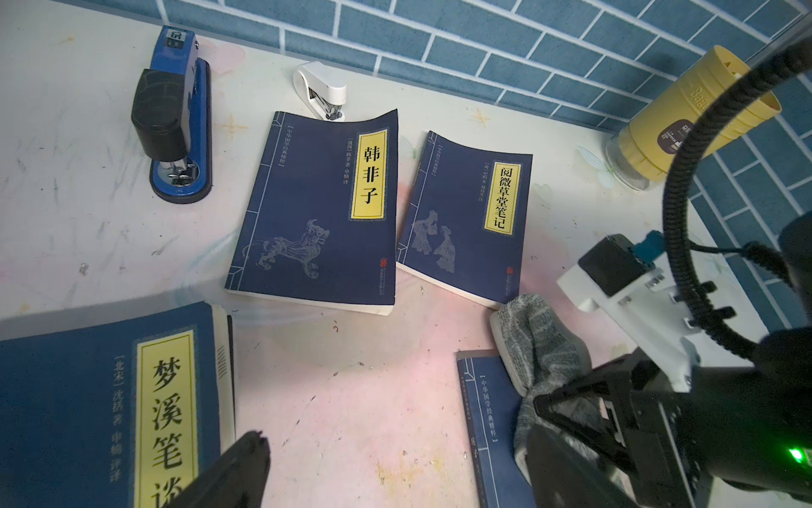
Input: Which side of the image, left or right, is nearer to the blue stapler at <170, 115>?
Output: left
Input: Turned upside down by a half turn, would the image show the grey cloth at <545, 355> in its left half?
Output: yes
Input: Pushing it away from the image centre, which direction does the grey cloth at <545, 355> go: left or right?
Output: right
Input: Looking from the camera, on which side of the blue stapler at <170, 115> would you find the small white stapler at <319, 87>, right or left?
Output: right
